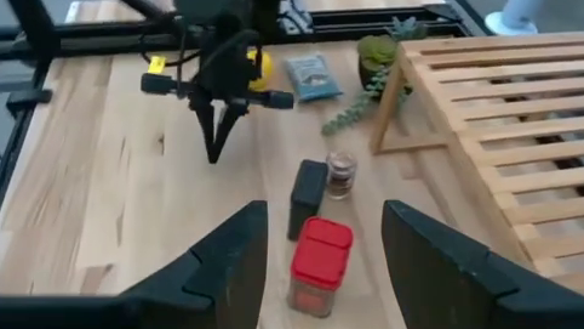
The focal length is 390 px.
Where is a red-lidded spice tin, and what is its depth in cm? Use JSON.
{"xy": [319, 266], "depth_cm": 34.4}
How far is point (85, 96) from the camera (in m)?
0.587
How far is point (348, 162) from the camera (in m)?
0.456
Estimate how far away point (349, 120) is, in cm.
57.6
